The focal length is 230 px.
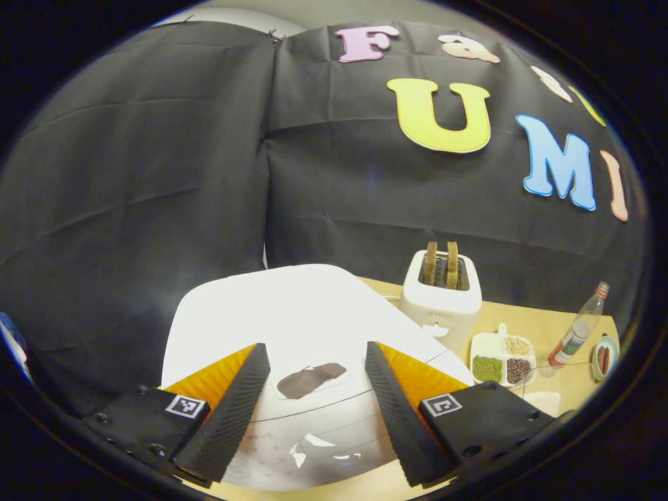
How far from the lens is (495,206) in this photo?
42.4 cm

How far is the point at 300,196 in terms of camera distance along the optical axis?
668 millimetres

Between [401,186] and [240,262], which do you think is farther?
[240,262]

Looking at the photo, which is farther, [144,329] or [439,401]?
[144,329]

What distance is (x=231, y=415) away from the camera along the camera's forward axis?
64 millimetres

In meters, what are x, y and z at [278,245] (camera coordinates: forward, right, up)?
(0.770, -0.196, 0.019)

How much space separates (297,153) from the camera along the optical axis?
63.1 cm

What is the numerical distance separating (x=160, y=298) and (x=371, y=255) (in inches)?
23.45

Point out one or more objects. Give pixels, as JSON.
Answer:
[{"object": "white rice cooker", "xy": [291, 328]}, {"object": "bottle", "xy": [577, 332]}, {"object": "toaster", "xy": [442, 296]}]

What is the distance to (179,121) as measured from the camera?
1.223 feet

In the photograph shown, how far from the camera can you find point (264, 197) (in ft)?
2.219

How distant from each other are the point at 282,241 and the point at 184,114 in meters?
0.572

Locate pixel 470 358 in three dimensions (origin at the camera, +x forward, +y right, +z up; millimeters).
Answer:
(322, 268, -232)

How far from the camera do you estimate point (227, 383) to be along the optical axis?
3.36 inches

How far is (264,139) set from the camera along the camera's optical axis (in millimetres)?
624

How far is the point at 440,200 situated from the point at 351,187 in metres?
0.246

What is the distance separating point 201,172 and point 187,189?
65mm

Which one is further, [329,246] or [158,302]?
[329,246]
